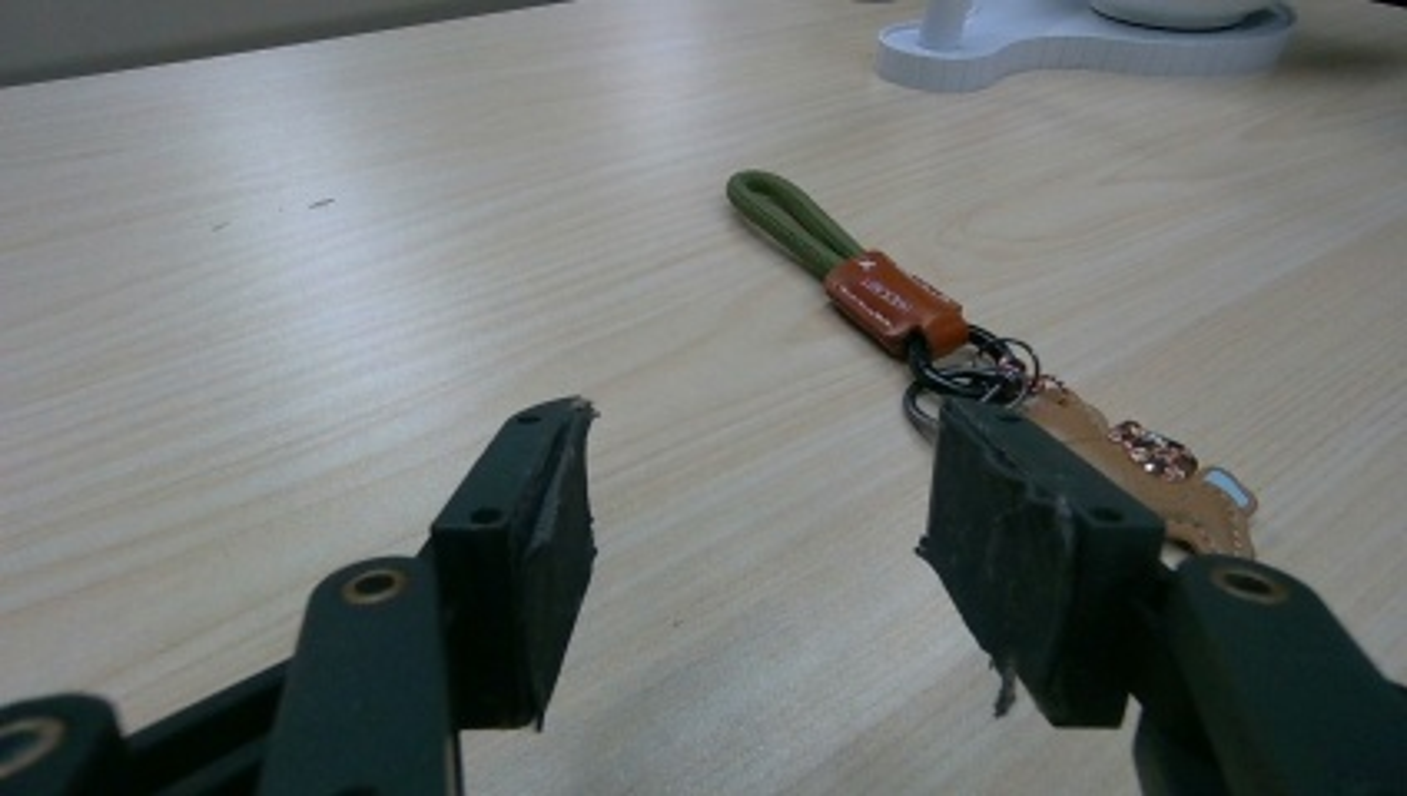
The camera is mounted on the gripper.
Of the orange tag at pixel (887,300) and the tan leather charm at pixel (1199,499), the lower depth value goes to the tan leather charm.
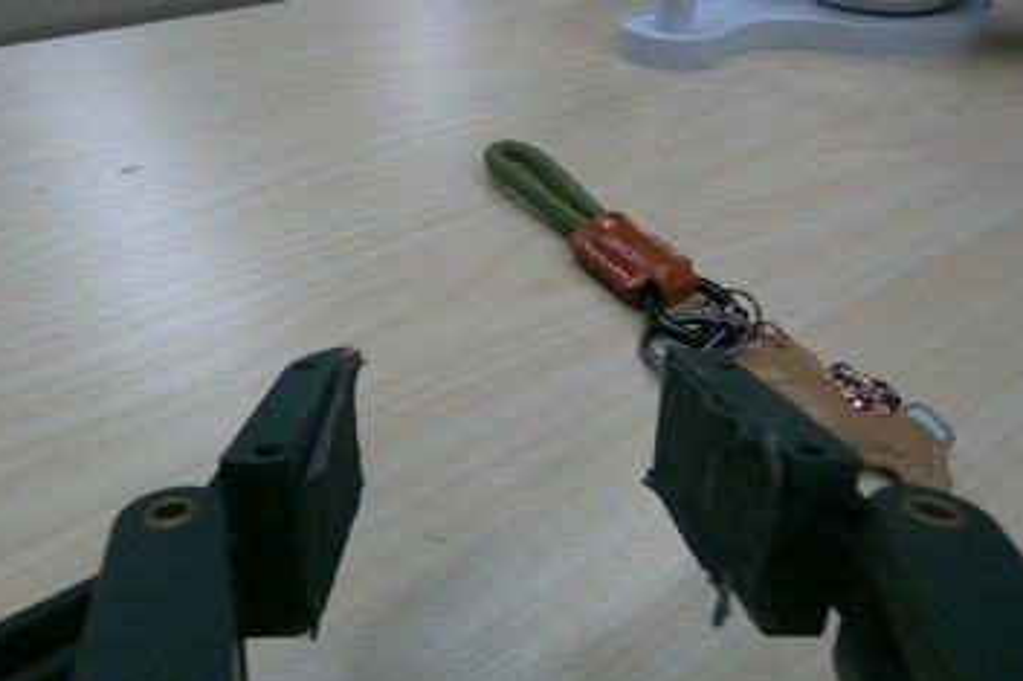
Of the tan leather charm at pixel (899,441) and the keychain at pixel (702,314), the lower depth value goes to the tan leather charm.
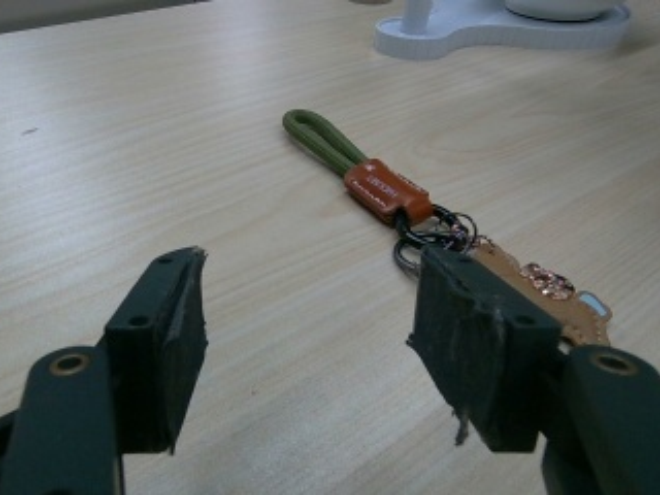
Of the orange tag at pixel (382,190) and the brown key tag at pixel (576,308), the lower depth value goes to the brown key tag.
